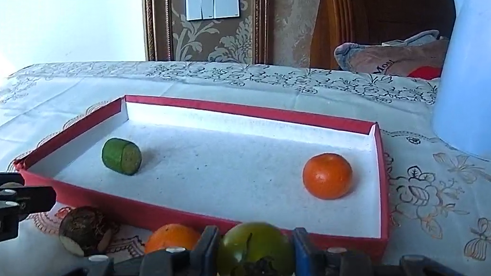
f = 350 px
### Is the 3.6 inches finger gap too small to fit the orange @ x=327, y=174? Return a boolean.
false

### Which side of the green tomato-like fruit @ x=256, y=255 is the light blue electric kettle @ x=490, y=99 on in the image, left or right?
right

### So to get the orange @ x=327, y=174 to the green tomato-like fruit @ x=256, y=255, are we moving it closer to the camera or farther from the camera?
closer

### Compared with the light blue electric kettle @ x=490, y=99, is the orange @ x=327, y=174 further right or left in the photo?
left

